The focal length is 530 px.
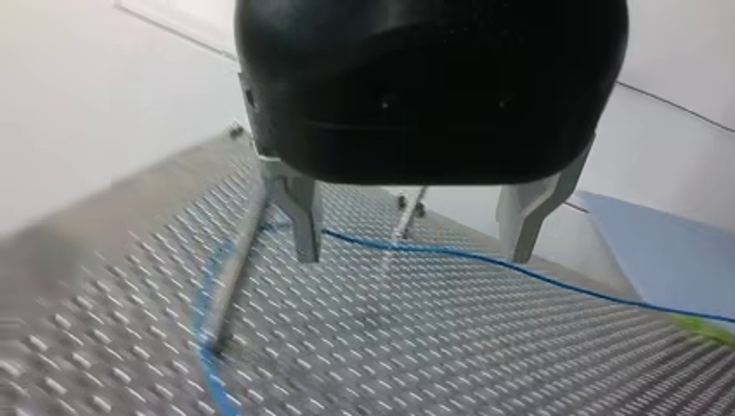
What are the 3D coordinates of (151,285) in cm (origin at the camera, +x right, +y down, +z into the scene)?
(-13.4, 3.7, 31.9)

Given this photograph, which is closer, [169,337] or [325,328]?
[169,337]

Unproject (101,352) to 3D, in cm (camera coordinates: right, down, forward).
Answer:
(-13.0, 6.2, 25.4)

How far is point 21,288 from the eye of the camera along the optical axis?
270 mm

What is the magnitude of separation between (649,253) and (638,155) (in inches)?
17.75

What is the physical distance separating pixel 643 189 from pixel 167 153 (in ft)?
3.947

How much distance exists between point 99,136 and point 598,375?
116.4 centimetres

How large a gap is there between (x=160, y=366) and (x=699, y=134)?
4.780 ft

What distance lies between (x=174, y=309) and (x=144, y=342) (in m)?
0.037

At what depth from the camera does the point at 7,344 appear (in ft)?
0.769

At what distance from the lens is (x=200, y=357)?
27.9 centimetres

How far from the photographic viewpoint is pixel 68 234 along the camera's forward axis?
33.2 centimetres

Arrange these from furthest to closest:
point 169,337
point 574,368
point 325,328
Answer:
point 574,368, point 325,328, point 169,337

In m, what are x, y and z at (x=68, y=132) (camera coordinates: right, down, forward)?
(-0.702, -0.211, 1.216)

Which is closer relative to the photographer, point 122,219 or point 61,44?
point 122,219

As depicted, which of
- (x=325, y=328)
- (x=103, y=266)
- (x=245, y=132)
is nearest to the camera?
(x=103, y=266)

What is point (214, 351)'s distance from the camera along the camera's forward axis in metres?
0.288

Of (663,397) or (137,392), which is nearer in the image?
(137,392)

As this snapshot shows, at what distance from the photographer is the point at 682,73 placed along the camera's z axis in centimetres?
129.7

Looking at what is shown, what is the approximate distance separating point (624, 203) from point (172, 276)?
1152 millimetres

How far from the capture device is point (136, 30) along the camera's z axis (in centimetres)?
113.1

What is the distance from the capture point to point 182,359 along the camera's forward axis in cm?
27.2

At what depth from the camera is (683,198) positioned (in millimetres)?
1398
